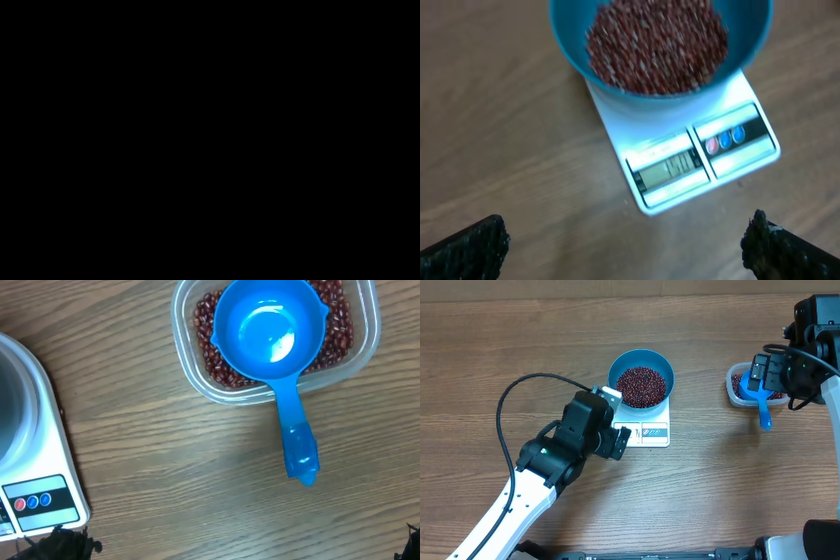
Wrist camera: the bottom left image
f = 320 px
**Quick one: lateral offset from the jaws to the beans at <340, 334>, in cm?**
8.0 cm to the right

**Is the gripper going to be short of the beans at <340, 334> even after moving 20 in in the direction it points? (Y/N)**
N

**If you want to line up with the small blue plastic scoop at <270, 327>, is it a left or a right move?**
right

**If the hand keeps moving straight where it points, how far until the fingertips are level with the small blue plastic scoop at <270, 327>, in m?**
0.237 m

